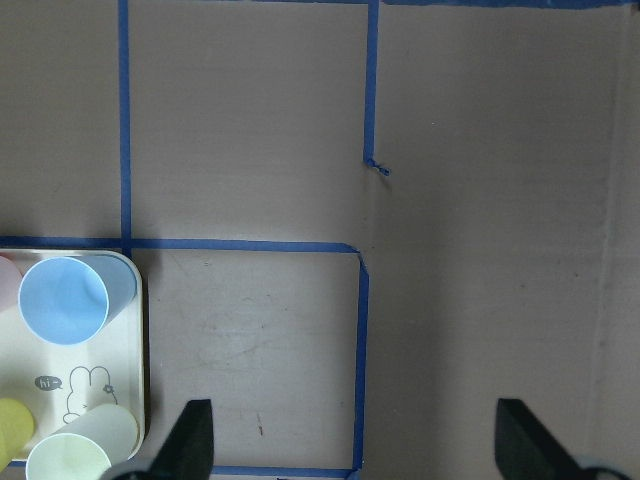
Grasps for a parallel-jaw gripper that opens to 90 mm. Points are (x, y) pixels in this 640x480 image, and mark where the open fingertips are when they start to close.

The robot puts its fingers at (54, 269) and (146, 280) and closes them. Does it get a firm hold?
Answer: No

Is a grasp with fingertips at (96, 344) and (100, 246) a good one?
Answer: Yes

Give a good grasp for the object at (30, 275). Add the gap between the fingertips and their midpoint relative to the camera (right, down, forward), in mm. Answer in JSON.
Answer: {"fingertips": [[60, 248], [102, 339]], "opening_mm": 90, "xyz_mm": [-217, 47, 418]}

